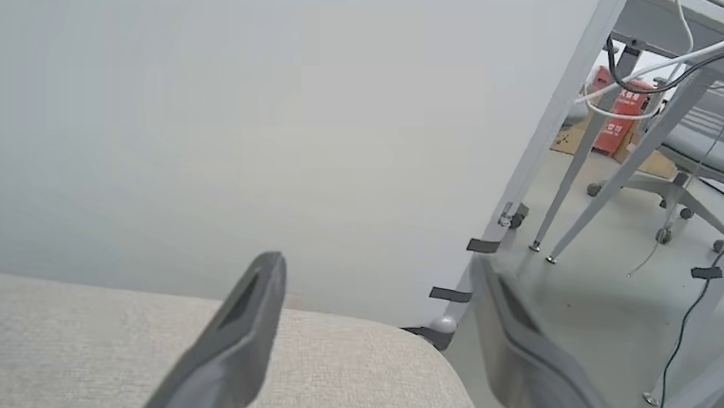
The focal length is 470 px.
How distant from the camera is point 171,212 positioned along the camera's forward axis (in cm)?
58.0

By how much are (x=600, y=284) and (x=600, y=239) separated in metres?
0.390

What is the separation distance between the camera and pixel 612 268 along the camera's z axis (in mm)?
1778

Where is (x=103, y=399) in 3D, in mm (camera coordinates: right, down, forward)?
(-173, 131, 302)

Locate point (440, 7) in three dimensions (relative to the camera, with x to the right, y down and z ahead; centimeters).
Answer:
(8.1, -20.2, 48.6)

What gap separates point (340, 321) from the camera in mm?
478

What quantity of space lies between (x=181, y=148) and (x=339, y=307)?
31.5cm

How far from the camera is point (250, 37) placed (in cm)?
48.7

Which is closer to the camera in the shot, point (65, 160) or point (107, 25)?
point (107, 25)

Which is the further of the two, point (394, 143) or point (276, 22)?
point (394, 143)

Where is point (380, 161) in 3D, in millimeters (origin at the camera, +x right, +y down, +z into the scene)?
(23, -52, 572)

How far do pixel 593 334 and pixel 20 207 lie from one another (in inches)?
56.70

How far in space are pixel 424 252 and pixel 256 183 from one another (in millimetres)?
249

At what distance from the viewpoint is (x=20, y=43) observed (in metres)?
0.470

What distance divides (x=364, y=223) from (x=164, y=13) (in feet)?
1.080

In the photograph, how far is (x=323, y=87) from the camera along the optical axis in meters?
0.519

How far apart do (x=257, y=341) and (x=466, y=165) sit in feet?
1.732

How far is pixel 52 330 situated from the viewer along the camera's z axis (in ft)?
1.116

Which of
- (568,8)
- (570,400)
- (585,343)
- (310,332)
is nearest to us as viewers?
(570,400)

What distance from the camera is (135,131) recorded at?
0.525m

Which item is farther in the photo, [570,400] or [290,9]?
[290,9]

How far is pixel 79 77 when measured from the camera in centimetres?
49.1

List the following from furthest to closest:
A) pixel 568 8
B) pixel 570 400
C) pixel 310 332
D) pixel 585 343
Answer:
pixel 585 343
pixel 568 8
pixel 310 332
pixel 570 400
